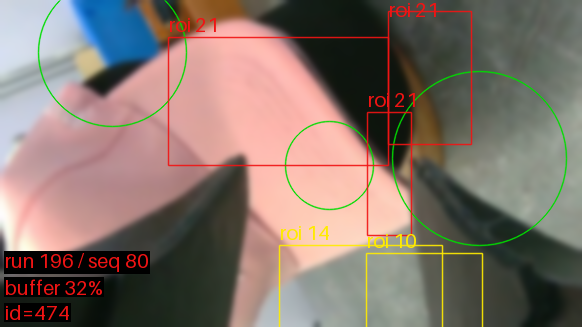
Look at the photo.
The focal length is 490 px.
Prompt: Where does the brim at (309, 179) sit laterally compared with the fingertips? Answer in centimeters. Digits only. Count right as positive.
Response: -1.0

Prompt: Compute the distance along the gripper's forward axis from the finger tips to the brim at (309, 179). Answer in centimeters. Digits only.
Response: 4.3

